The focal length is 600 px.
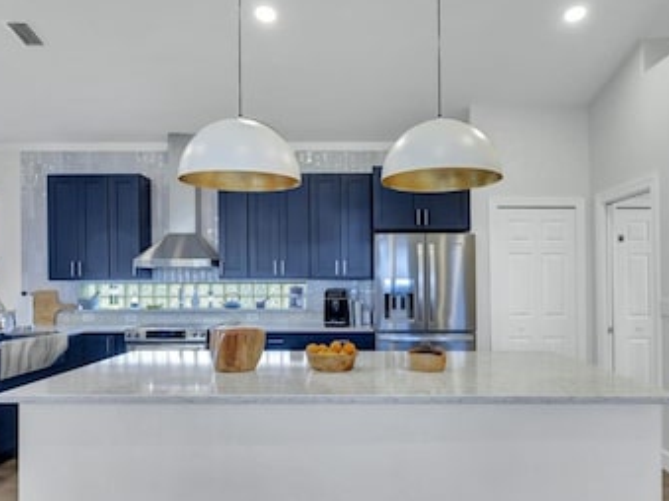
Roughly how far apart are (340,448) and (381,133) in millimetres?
3924

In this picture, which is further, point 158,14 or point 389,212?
point 389,212

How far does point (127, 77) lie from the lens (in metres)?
4.79

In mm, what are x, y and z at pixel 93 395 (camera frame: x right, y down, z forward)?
(-816, 496, 2053)

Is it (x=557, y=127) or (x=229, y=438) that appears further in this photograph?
(x=557, y=127)

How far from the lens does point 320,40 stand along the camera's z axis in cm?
437

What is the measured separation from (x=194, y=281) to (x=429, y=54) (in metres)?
2.99

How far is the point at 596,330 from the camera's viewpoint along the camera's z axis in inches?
190

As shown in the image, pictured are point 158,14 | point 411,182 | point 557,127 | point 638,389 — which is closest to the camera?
point 638,389

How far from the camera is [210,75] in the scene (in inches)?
188

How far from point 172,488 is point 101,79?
143 inches

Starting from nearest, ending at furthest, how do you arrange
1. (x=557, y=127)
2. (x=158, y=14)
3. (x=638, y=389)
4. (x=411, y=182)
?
(x=638, y=389) → (x=411, y=182) → (x=158, y=14) → (x=557, y=127)

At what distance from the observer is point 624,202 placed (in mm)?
4705

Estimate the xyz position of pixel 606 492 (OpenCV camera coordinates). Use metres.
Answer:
(0.99, 0.88, 2.13)

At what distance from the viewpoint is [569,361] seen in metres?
2.82

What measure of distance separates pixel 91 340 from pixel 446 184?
12.2 feet

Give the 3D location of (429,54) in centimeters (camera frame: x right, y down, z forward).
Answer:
(70, -143, 449)

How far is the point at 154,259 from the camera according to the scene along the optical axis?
17.4 feet

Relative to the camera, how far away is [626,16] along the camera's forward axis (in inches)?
160

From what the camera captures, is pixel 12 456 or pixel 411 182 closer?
pixel 411 182

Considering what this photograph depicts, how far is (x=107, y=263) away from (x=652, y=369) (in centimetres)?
456

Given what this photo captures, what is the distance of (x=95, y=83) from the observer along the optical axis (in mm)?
4867

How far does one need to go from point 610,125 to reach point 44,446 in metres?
4.37
